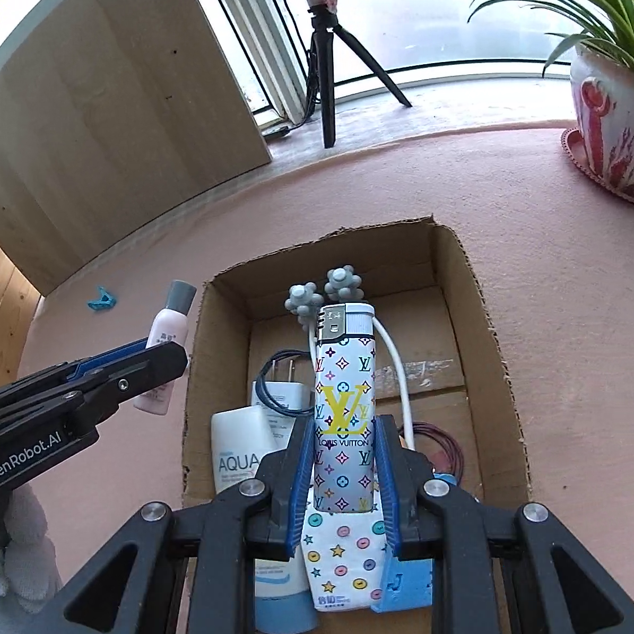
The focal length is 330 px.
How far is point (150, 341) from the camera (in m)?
0.152
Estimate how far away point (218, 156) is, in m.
0.362
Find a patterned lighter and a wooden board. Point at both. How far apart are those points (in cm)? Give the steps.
Patterned lighter: at (346, 328), depth: about 12.7 cm
Wooden board: at (107, 113), depth: about 26.5 cm
Difference in the image plane: about 42.9 cm
Depth difference = 26.5 - 12.7 = 13.8 cm
Distance = sqrt(difference in the image plane^2 + depth difference^2) = sqrt(42.9^2 + 13.8^2) = 45.1 cm
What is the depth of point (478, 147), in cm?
29.8
